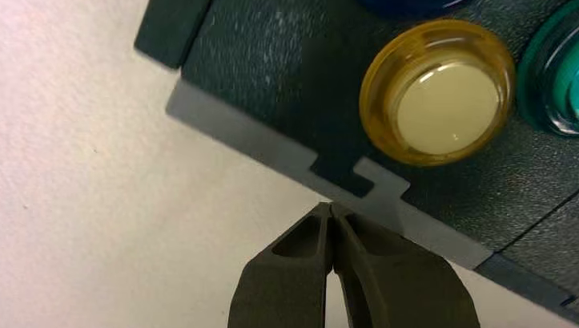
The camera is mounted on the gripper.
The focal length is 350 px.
farther from camera (the surface at <54, 299> vs the surface at <174, 215>): surface at <54, 299>
range to the surface at <343, 219> (inches): 4.5
depth of the surface at <142, 271> (inches): 9.7
estimated depth of the surface at <30, 117> (inches): 7.3
d(the surface at <343, 219>, the surface at <174, 215>) (inches): 5.4
the surface at <54, 299> / the surface at <142, 271> distance (inches): 3.1
viewer distance to the surface at <75, 309> (inches): 10.7
the surface at <190, 137> camera distance (inches): 7.4
